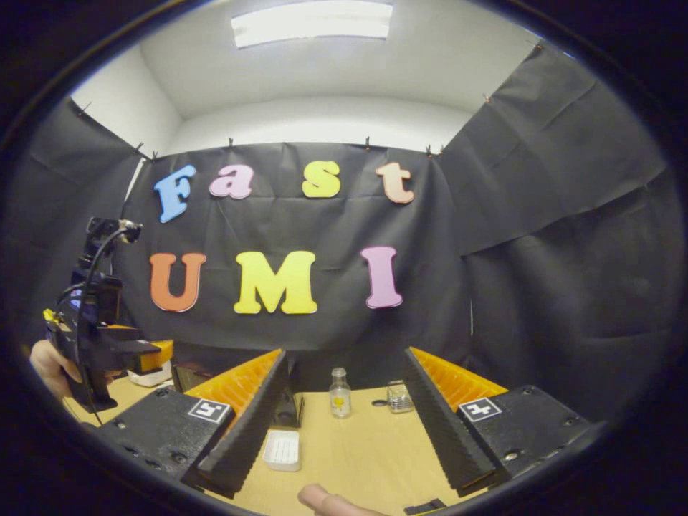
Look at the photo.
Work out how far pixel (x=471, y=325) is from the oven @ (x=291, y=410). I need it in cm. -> 88.2 cm.
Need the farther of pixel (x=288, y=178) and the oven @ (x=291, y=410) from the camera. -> Pixel (x=288, y=178).
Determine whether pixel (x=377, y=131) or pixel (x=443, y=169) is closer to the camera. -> Pixel (x=443, y=169).
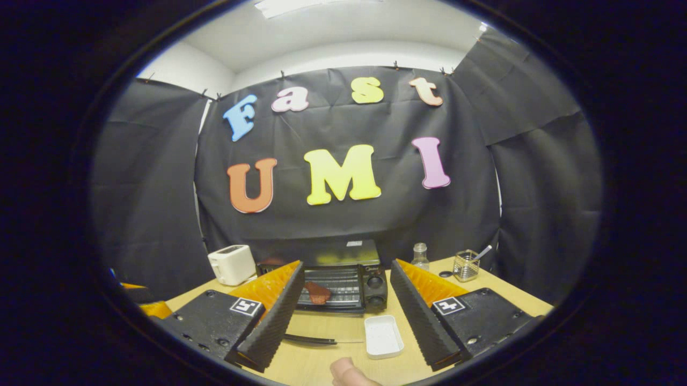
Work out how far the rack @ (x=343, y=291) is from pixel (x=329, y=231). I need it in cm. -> 37.5 cm.
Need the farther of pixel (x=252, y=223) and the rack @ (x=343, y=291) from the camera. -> Pixel (x=252, y=223).
